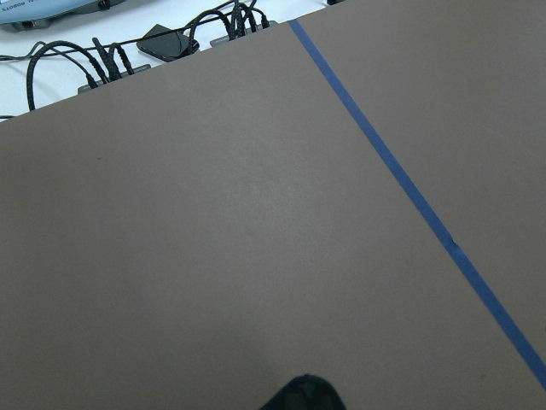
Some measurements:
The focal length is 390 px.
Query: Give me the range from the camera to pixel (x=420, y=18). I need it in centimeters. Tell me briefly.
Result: In this image, the depth of pixel (x=420, y=18) is roughly 39.8 centimeters.
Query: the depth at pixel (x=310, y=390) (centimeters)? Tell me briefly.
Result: The estimated depth of pixel (x=310, y=390) from the camera is 24.3 centimeters.
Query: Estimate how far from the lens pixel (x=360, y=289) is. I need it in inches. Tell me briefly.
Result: Pixel (x=360, y=289) appears at a camera distance of 10.8 inches.
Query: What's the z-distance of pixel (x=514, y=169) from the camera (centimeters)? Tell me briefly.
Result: From the lens, pixel (x=514, y=169) is about 31.4 centimeters away.
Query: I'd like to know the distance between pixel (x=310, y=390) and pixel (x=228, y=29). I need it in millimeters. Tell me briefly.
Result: Taking depth into account, pixel (x=310, y=390) and pixel (x=228, y=29) are 408 millimeters apart.
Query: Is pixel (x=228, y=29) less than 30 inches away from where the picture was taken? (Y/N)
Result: Y
